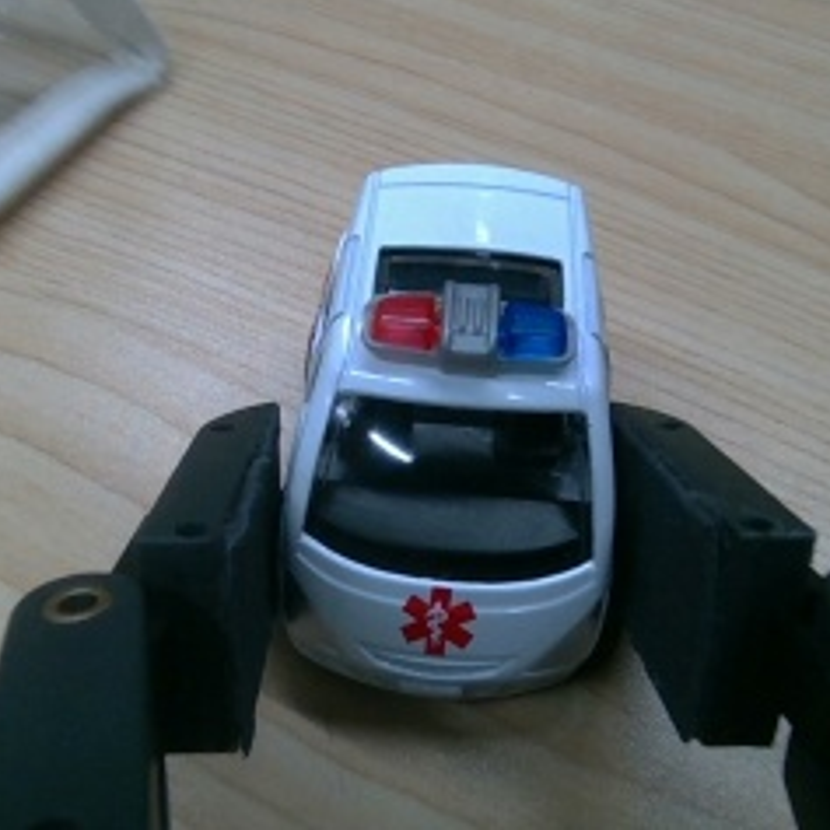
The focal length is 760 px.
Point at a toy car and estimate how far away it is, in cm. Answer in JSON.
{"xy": [446, 478], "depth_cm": 8.1}
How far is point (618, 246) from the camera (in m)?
0.143
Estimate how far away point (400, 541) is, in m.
0.079
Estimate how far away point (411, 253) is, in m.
0.089
